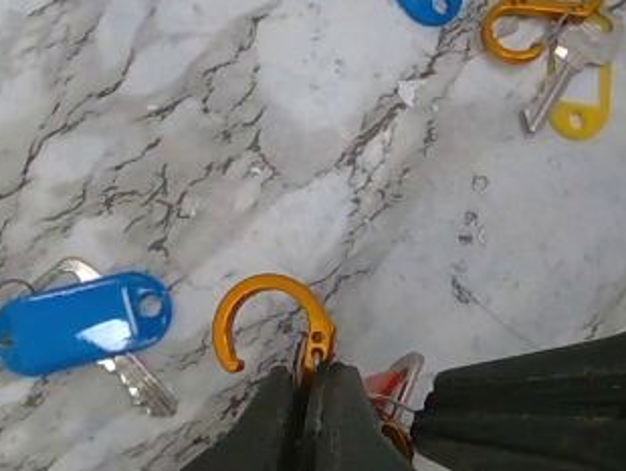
point (425,364) observed depth: 241 mm.
point (398,102) depth (from camera): 254 mm.
depth reading for point (546,443): 113 mm.
